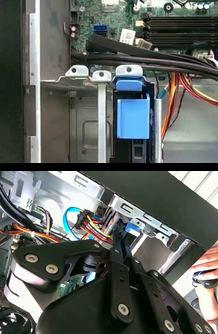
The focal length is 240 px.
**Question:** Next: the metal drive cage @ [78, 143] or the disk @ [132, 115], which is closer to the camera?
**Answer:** disk

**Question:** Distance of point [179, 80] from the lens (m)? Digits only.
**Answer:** 0.238

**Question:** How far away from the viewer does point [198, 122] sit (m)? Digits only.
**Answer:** 0.301

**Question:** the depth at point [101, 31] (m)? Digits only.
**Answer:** 0.305

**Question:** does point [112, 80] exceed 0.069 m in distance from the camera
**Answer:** yes

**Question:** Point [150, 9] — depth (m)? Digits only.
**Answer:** 0.302

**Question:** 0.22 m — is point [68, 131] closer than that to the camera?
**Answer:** no

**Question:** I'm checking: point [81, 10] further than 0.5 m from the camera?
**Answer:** no

